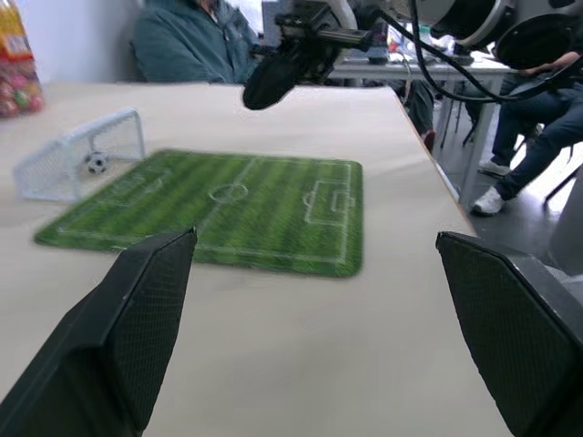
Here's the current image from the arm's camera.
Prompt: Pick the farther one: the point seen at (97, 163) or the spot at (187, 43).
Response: The spot at (187, 43).

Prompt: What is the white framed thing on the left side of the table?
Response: It is a small toy soccer goal with a net.

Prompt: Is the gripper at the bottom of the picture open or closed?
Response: The gripper is open, with its two dark fingers spread wide apart.

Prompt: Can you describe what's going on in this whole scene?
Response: A pale table holds a green mat printed like a soccer field, with a small white goal and a black-and-white ball at one end. Another robot arm reaches in from the upper right, and a container of colorful items stands at the left edge. People and more tables are visible in the background.

